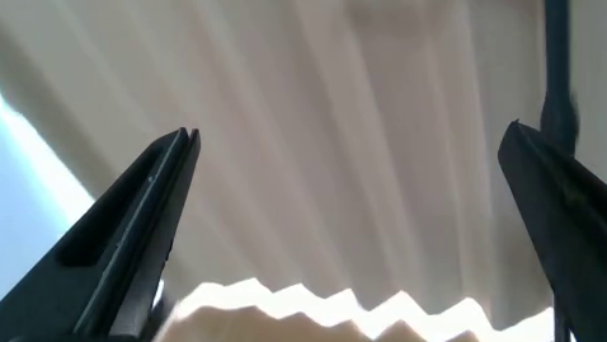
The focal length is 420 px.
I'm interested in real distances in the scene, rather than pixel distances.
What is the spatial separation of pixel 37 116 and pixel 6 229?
30.7cm

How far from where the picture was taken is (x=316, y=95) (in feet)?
2.475

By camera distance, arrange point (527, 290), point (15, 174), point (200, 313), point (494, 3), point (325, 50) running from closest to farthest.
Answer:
point (494, 3), point (325, 50), point (527, 290), point (15, 174), point (200, 313)

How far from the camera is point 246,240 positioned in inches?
46.51

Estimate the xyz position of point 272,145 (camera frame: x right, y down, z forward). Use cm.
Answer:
(-6.4, -5.5, 88.3)

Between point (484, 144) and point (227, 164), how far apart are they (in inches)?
22.43

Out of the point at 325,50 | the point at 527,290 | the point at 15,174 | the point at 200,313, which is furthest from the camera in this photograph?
the point at 200,313

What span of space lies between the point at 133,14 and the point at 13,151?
61.2 cm

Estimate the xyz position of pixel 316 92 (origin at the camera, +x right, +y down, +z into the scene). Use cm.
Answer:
(2.6, -14.4, 74.8)

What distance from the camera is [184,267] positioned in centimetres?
144.1

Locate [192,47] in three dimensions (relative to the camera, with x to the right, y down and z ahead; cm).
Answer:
(-21.0, -23.5, 78.8)

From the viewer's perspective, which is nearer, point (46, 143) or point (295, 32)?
point (295, 32)

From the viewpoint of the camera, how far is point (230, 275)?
135.9 centimetres

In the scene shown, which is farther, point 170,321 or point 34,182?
point 170,321

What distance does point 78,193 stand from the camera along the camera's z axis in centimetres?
126.9

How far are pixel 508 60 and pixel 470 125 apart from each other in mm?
120

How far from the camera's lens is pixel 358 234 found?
0.981 meters

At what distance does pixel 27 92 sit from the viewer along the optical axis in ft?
3.588

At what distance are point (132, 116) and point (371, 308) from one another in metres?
0.811

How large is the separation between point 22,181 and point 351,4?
3.325 ft

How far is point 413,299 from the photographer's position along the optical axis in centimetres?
106.5

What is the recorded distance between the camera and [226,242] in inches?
48.34
